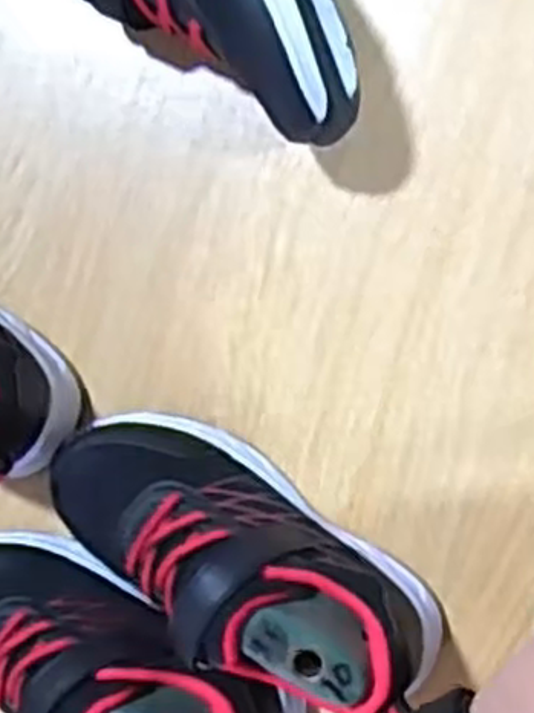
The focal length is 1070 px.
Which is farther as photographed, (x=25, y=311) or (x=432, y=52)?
(x=25, y=311)

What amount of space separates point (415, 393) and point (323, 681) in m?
0.140

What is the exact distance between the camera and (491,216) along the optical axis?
0.477m

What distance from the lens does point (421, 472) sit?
49.0 centimetres

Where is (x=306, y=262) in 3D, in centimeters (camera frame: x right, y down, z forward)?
(1.9, -4.3, 50.1)

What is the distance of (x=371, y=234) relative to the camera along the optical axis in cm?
49.3

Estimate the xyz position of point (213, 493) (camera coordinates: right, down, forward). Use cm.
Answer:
(-2.3, 5.9, 46.7)

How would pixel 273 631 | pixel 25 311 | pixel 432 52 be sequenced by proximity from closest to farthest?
pixel 273 631 → pixel 432 52 → pixel 25 311

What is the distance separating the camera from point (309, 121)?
44.4cm

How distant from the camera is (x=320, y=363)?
1.640 ft

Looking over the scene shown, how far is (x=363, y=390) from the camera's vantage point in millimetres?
496

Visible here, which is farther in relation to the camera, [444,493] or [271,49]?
[444,493]

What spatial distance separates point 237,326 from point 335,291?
49mm

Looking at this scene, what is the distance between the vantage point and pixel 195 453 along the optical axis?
48.6 cm

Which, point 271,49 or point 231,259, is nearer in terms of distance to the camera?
point 271,49

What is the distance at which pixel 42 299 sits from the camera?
531 mm

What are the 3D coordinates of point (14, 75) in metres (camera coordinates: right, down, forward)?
(-0.114, -0.128, 0.530)

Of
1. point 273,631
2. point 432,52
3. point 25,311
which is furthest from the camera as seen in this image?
point 25,311

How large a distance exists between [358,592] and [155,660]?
0.093 meters

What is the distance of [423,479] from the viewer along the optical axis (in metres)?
0.490

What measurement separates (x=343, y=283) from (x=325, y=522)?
11.0cm

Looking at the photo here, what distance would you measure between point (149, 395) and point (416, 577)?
0.153m

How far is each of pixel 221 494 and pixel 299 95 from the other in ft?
0.553
